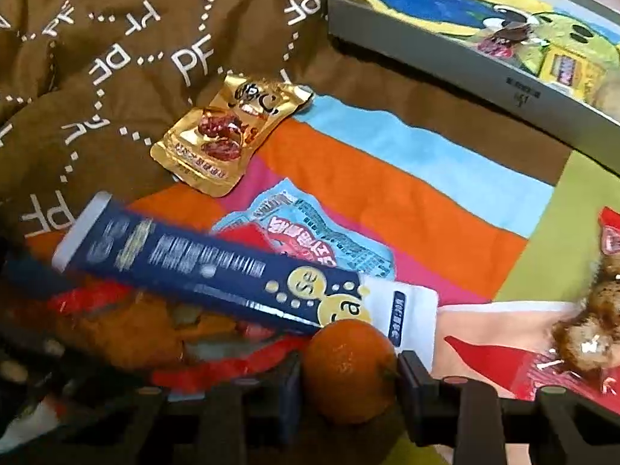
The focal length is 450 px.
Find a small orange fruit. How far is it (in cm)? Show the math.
Location: (347, 359)
Edges: (348, 319), (348, 423)
Apparent size = 423 - 319 = 104 px
Physical size ≈ 3.3 cm
Distance from the camera = focal length · physical size / apparent size = 450 · 3.3 / 104 = 14.3 cm
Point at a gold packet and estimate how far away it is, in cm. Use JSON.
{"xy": [210, 147], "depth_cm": 26.5}
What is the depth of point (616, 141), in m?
0.230
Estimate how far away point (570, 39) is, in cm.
35.8
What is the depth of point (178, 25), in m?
0.268
